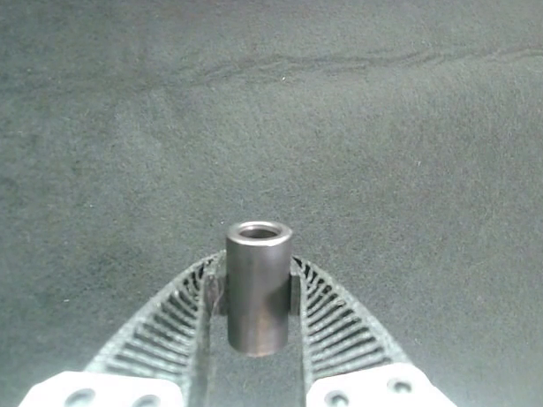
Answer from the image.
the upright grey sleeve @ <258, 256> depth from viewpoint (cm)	11.4
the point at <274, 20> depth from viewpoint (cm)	24.8
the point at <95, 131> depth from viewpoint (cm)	18.3
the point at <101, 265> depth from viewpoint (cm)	16.1
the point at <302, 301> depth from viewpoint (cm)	10.9
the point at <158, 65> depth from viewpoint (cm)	20.8
